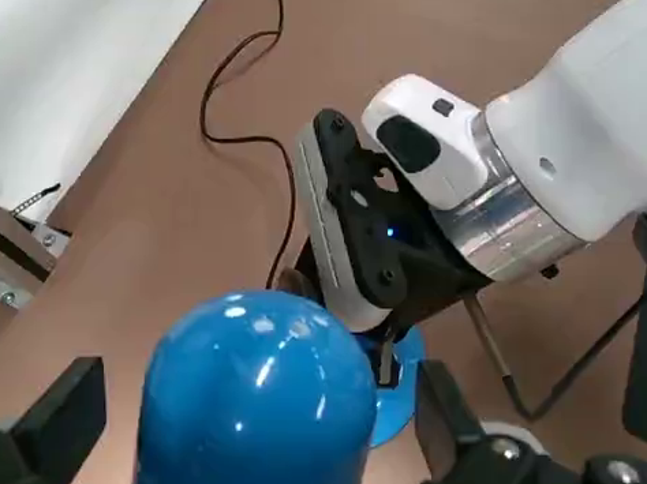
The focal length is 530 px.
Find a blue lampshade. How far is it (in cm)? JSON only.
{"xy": [254, 405], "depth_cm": 11.9}
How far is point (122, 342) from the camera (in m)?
0.445
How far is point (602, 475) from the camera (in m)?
0.089
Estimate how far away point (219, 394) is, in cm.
12.1
